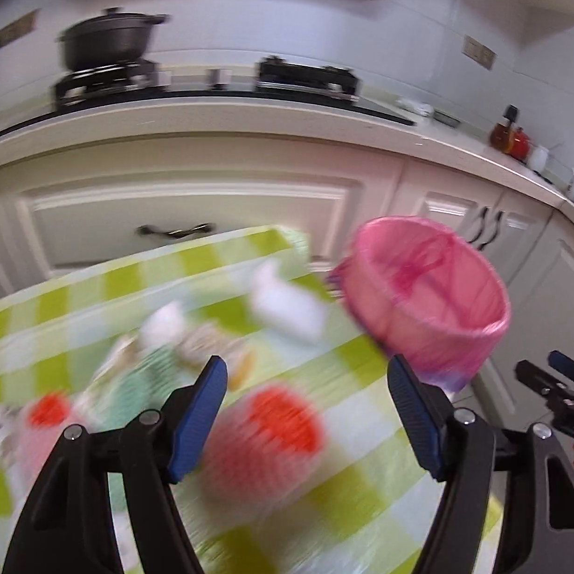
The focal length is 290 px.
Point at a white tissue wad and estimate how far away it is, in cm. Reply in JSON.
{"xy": [287, 308], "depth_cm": 30.0}
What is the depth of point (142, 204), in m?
0.380
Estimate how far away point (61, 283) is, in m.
0.291
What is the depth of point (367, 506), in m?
0.194
